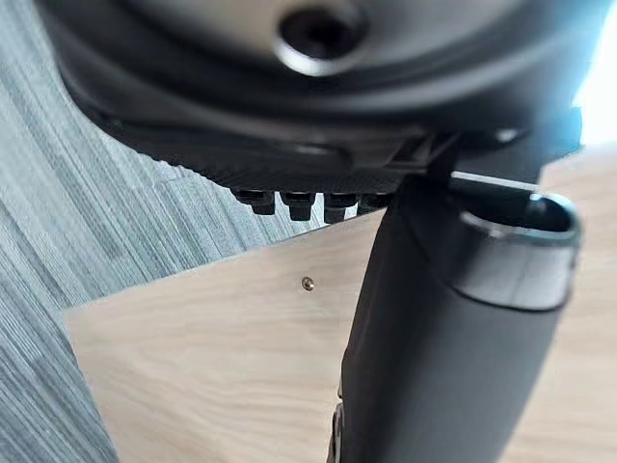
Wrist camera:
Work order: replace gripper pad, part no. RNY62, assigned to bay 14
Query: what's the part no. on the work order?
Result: RNY62
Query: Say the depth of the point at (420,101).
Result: 1.7 inches
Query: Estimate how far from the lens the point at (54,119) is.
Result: 23.3 inches
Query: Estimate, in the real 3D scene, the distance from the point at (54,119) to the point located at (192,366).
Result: 26.4 inches
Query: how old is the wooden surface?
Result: Can't tell its age from a photo
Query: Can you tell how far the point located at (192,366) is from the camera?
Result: 9.8 inches
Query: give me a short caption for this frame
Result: Black gripper above a light wood panel
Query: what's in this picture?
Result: A close-up of black robot or gripper hardware over a light wood-grain surface with a small round metallic item on it, and a streaked grey floor off to the left.
